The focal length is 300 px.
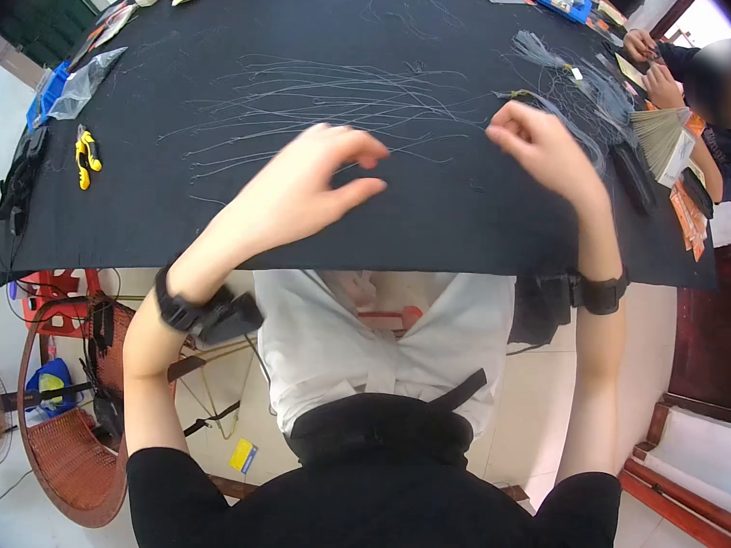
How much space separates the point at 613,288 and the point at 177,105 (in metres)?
0.584

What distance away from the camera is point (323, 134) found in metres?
0.197

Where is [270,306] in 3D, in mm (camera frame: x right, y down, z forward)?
(-161, 54, 482)

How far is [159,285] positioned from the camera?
184 millimetres

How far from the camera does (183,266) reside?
18.2cm

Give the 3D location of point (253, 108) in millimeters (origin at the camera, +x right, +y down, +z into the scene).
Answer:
(-139, -210, 309)

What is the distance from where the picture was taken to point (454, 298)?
1.653ft

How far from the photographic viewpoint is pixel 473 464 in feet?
2.962

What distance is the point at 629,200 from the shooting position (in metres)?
0.282

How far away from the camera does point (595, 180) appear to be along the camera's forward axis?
0.625ft

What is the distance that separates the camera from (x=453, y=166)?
0.297 meters

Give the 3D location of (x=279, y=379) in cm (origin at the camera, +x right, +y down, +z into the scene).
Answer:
(-14.0, 17.1, 44.4)

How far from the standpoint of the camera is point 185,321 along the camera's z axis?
0.646 ft
